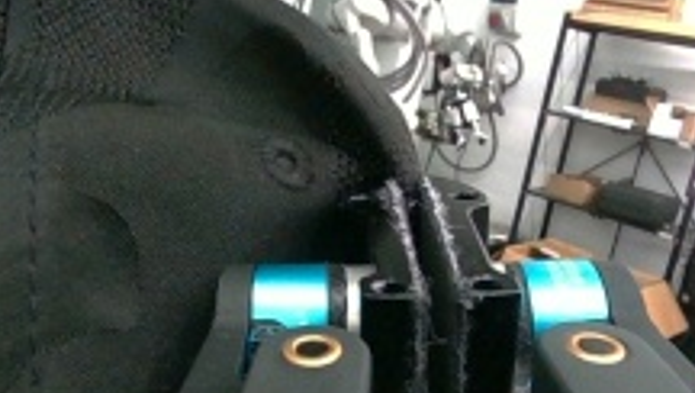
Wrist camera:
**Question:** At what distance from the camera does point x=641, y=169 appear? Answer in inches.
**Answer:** 128.2 inches

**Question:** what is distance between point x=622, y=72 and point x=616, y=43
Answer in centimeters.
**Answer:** 13.9 centimeters

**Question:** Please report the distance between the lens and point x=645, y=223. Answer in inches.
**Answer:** 115.3 inches

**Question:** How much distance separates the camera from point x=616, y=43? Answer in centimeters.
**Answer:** 325.8 centimeters

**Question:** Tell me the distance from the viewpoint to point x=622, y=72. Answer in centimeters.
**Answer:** 324.8 centimeters

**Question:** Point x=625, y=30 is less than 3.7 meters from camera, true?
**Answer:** Yes

